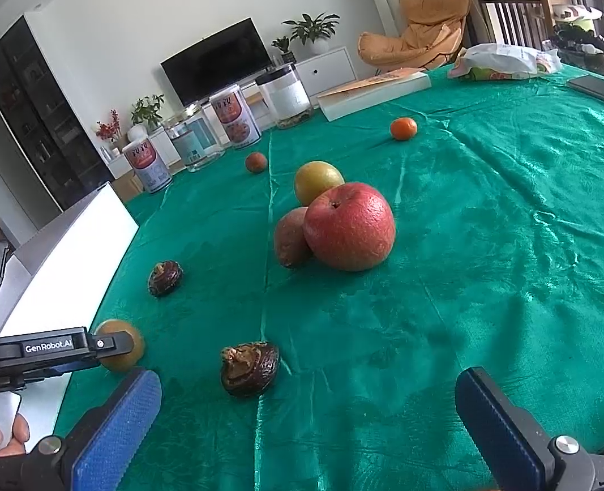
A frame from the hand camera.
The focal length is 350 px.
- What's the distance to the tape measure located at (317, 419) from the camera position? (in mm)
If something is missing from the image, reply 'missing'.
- missing
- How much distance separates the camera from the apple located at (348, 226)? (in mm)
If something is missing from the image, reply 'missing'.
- 237 mm
